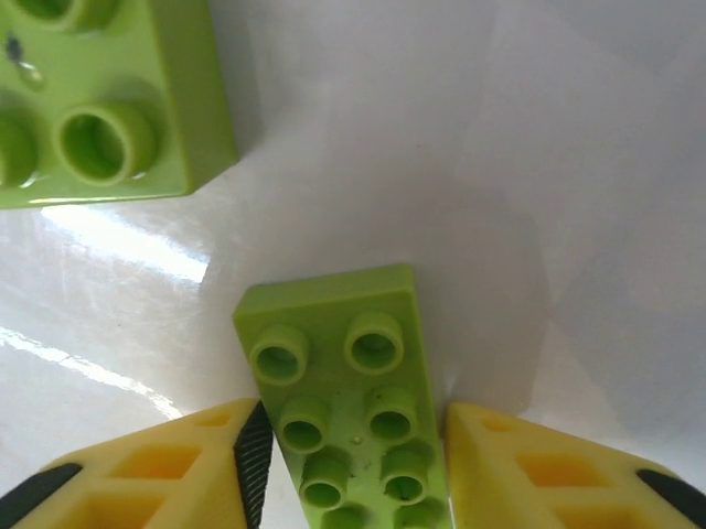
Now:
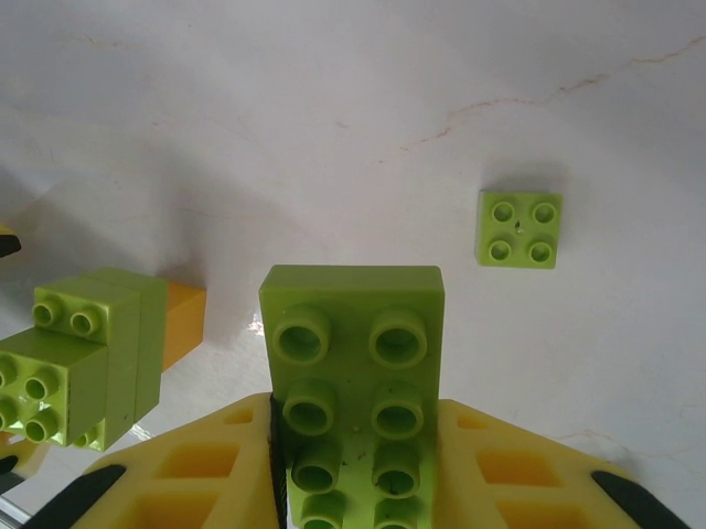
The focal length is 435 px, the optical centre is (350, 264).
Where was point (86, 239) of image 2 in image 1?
out of view
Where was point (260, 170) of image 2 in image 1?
out of view
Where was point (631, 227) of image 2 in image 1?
[454, 42]
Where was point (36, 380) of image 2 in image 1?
out of view
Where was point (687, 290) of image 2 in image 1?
[618, 212]
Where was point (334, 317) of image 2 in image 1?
moved
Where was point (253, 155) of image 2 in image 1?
out of view
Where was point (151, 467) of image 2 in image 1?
on the gripper
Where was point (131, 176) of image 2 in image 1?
out of view
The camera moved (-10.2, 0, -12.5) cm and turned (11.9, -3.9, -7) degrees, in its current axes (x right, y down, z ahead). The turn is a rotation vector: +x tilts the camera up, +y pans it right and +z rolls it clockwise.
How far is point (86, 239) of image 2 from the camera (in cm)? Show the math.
Same point in image 1: out of view, so can't triangulate
Estimated depth ≈ 24.1 cm
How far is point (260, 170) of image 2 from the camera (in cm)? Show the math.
Same point in image 1: out of view, so can't triangulate
Estimated depth ≈ 21.5 cm
